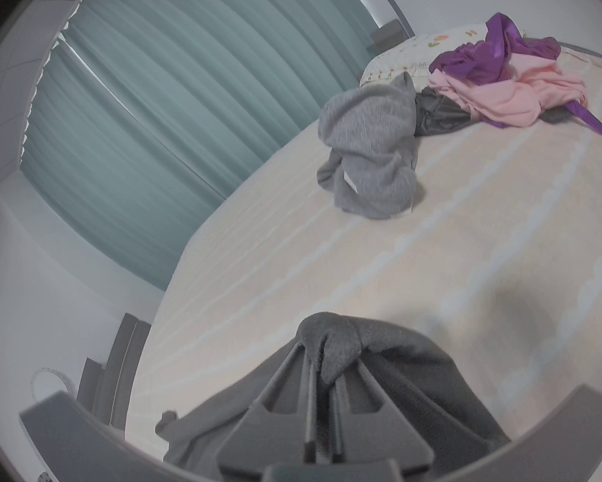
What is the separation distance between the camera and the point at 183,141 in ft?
3.819

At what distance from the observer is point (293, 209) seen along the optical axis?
0.383 meters

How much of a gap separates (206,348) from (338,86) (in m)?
1.527

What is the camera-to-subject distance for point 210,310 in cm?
37.4

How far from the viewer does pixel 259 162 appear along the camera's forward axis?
1.344 meters

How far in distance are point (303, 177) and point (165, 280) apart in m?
2.353

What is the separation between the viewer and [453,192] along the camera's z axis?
0.164 meters

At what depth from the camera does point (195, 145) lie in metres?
1.196

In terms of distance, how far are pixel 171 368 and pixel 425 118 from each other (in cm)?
73.7

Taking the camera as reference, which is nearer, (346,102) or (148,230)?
(346,102)

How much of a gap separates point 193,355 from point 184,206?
1.494m

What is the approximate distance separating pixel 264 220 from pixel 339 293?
1.036ft

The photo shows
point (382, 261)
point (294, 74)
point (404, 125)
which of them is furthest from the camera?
point (294, 74)

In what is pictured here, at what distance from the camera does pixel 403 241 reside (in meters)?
0.176

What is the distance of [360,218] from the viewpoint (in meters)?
0.238

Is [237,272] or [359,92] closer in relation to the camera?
[359,92]

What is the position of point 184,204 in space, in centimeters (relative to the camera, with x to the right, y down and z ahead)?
(-99.7, -30.8, 146.8)

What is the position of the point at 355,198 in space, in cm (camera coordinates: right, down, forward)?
(6.6, -5.2, 22.4)

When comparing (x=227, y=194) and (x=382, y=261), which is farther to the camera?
(x=227, y=194)

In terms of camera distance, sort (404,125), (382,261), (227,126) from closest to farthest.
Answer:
(382,261), (404,125), (227,126)

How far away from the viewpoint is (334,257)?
0.744 feet

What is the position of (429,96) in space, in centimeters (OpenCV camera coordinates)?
(20.9, -24.6, 22.5)

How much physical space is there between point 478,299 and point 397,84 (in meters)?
0.377
